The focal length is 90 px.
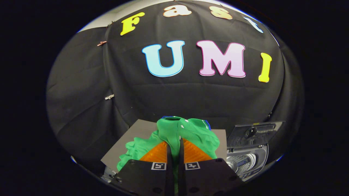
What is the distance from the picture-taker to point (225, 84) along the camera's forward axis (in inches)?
23.19

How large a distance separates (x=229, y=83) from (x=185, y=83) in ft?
1.12

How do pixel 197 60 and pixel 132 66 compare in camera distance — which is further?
pixel 132 66

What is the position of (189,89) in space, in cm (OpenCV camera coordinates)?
(9.5, -9.3, 67.3)

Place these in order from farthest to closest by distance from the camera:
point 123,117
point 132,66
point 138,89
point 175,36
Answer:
point 123,117
point 138,89
point 132,66
point 175,36

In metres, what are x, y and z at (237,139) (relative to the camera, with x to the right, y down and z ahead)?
(0.756, 0.573, 0.801)

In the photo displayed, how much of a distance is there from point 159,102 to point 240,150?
1258 mm

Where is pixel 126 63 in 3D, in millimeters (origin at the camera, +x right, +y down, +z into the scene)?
(-463, -378, 645)

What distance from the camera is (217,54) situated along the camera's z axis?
0.49 metres

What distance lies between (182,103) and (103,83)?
0.84 metres

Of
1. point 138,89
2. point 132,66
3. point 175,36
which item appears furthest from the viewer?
point 138,89

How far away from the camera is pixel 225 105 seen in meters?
0.67

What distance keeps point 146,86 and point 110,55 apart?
602mm

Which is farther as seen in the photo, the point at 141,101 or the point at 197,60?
the point at 141,101

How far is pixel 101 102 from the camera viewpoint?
669 millimetres

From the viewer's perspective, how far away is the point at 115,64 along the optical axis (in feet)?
2.16

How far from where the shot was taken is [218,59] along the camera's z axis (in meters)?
0.51

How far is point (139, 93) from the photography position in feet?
2.57

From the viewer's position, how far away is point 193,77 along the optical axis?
24.47 inches

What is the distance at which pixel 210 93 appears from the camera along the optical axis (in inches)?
25.70

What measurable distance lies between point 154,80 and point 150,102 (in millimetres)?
259

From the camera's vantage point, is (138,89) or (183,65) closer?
(183,65)

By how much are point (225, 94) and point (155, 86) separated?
580mm
